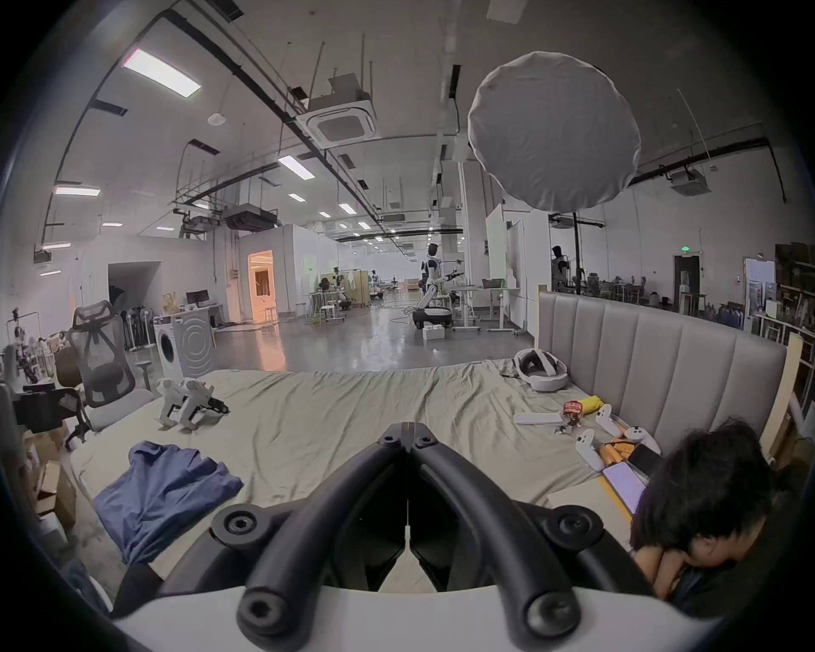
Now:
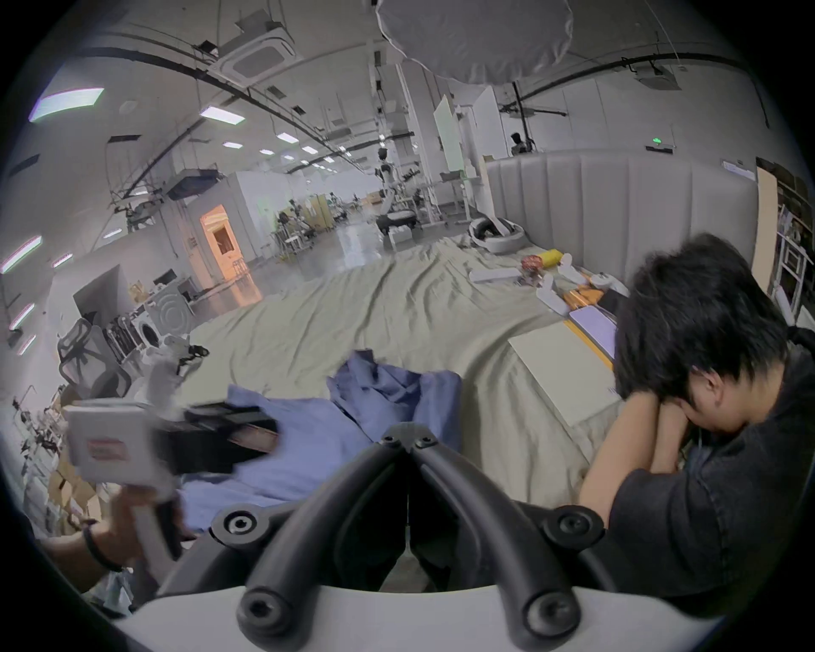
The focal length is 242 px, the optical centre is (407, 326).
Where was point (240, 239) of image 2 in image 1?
[279, 288]
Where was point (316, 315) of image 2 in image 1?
[354, 420]
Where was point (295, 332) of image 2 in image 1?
[330, 433]
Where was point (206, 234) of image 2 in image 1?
[248, 271]
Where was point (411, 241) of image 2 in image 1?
[442, 341]
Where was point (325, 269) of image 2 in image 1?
[351, 345]
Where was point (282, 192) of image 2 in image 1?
[330, 257]
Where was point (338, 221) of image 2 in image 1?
[374, 299]
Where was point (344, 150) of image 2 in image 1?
[394, 233]
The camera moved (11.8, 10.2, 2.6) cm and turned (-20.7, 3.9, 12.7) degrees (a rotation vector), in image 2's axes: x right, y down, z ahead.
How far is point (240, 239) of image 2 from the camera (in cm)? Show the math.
In image 1: (279, 288)
Lens distortion: too large to triangulate
Depth by eye ~ 582.5 cm
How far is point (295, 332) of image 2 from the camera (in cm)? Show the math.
In image 1: (330, 433)
Lens distortion: too large to triangulate
Depth by eye ~ 70.3 cm
